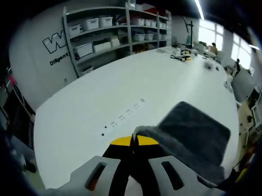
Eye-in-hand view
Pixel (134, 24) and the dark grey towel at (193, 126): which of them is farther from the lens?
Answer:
pixel (134, 24)
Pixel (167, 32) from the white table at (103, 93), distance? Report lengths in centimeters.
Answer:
490.7cm
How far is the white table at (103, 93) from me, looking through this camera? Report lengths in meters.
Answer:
0.463m
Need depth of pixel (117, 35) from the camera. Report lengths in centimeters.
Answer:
206.4cm
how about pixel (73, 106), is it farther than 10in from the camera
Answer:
yes
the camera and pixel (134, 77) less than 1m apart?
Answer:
yes
